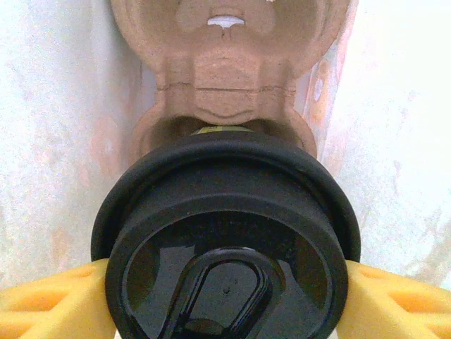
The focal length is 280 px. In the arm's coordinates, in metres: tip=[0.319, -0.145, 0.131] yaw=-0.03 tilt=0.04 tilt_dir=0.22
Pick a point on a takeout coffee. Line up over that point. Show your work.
Takeout coffee: pixel (225, 247)
Going straight down, the gripper lands at: (225, 272)
Error right in the image ≈ -0.001 m
Error up in the image ≈ 0.021 m
Image right, in the arm's axes = (cos(yaw), sin(yaw)) = (cos(-0.03), sin(-0.03)) = (1.000, -0.030)
Image up, in the arm's axes = (-sin(yaw), cos(yaw)) = (0.030, 1.000)
Move = error right * image right + error up * image up = -0.001 * (1.000, -0.030) + 0.021 * (0.030, 1.000) = (0.000, 0.021) m
Goal = tip + move = (0.319, -0.145) + (0.000, 0.021) = (0.319, -0.124) m
Length of the move = sqrt(0.000^2 + 0.021^2) = 0.021 m
Lined up to begin with (within 0.02 m)? 0.021 >= 0.02, so no
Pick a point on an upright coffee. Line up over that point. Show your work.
Upright coffee: pixel (225, 212)
Going straight down, the gripper lands at: (225, 272)
Error right in the image ≈ 0.000 m
Error up in the image ≈ 0.031 m
Image right, in the arm's axes = (cos(yaw), sin(yaw)) = (cos(-0.03), sin(-0.03)) = (1.000, -0.030)
Image up, in the arm's axes = (-sin(yaw), cos(yaw)) = (0.030, 1.000)
Move = error right * image right + error up * image up = 0.000 * (1.000, -0.030) + 0.031 * (0.030, 1.000) = (0.001, 0.031) m
Goal = tip + move = (0.319, -0.145) + (0.001, 0.031) = (0.320, -0.114) m
Length of the move = sqrt(0.001^2 + 0.031^2) = 0.031 m
Lined up to begin with (within 0.02 m)? 0.031 >= 0.02, so no
